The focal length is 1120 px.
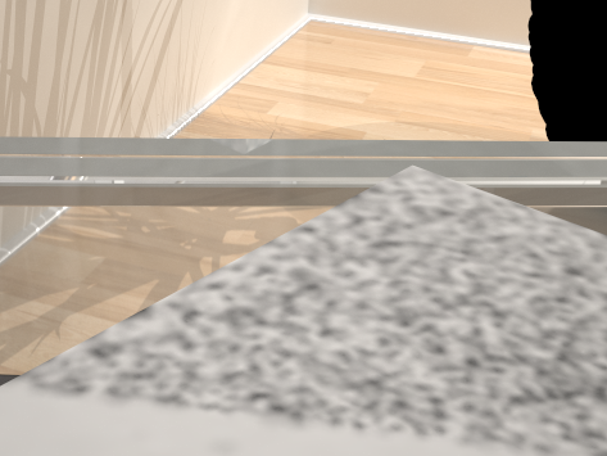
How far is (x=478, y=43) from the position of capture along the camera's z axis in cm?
189

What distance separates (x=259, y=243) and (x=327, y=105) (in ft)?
4.01

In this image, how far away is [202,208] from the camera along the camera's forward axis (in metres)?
0.42

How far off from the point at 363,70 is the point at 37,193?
136cm

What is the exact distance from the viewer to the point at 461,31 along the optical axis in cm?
190

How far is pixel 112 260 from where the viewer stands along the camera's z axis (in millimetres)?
382

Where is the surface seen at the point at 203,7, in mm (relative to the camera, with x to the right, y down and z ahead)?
(-136, -295, 1504)

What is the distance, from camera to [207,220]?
411 millimetres

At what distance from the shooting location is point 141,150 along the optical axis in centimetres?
46

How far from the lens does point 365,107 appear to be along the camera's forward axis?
161cm

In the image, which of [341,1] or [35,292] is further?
[341,1]

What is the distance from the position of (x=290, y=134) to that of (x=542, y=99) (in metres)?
0.37

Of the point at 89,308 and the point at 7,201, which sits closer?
the point at 89,308

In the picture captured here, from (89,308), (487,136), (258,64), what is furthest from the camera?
(258,64)

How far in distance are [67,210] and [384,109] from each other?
4.01ft

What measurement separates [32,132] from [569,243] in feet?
3.29

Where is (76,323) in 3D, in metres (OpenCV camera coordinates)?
(-0.07, 0.03, 0.35)

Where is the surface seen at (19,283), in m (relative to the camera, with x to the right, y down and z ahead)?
(-0.09, 0.02, 0.37)

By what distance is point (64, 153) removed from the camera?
0.45 metres

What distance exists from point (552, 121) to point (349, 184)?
34.4 inches

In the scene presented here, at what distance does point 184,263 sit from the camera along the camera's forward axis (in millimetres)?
383

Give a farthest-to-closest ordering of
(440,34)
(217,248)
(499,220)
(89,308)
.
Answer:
(440,34), (217,248), (89,308), (499,220)

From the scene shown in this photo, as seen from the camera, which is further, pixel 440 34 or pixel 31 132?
pixel 440 34
